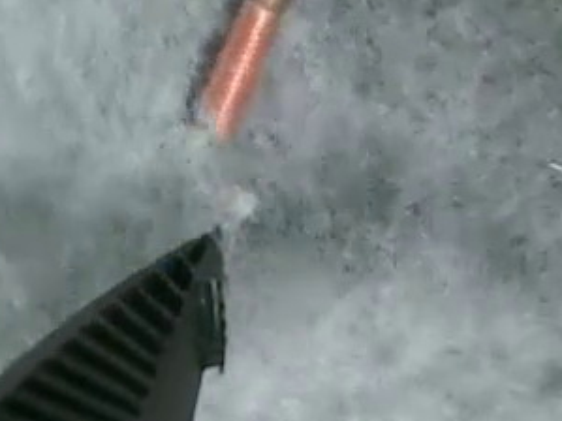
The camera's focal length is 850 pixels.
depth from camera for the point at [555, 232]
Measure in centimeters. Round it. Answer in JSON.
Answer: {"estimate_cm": 18}
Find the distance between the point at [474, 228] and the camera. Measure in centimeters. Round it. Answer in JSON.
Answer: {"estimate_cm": 18}
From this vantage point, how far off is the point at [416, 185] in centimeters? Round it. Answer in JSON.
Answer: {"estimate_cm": 18}
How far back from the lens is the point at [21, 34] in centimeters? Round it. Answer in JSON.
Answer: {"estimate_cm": 19}
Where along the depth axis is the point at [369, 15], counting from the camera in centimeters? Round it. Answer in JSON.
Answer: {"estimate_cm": 17}
